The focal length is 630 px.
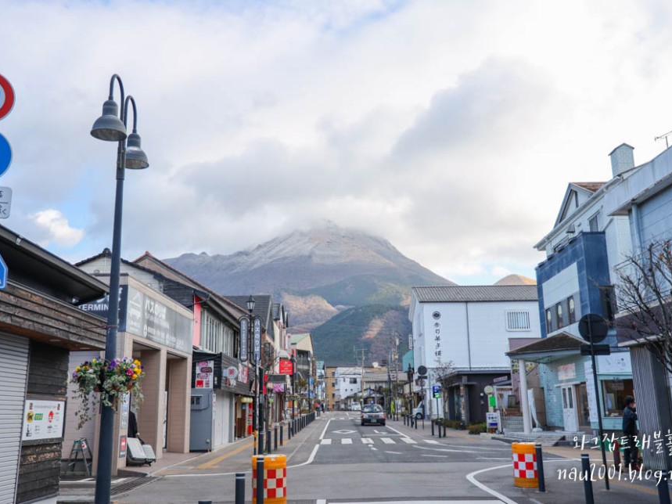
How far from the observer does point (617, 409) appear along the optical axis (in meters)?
27.3

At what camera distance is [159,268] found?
37774 mm

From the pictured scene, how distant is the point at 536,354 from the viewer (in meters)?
30.5

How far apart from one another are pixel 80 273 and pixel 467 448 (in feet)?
66.2

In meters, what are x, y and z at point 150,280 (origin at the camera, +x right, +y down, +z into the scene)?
(-8.12, 1.25, 27.38)

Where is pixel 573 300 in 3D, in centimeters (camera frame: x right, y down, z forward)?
(1172, 237, 3116)

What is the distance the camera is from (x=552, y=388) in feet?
111

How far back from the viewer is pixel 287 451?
26.5 m

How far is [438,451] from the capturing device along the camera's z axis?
25.8 metres

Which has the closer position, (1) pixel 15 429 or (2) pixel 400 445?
(1) pixel 15 429

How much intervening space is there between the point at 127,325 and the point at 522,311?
50.3 m

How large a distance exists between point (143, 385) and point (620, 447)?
15.8 meters

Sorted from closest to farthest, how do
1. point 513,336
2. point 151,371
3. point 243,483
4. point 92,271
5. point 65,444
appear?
point 243,483
point 65,444
point 151,371
point 92,271
point 513,336

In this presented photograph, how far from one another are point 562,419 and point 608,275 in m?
8.46

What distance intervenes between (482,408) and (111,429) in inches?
1616

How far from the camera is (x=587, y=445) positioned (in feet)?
88.6

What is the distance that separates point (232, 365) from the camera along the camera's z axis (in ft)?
98.6

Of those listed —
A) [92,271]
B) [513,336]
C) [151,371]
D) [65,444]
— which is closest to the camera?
[65,444]

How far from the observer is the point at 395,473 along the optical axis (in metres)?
17.2

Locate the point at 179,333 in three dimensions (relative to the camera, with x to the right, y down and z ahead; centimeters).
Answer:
(-636, 329, 2542)

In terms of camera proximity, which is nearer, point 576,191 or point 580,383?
point 580,383

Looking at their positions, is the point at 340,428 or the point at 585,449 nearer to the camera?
the point at 585,449

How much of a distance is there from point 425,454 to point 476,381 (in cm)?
2389
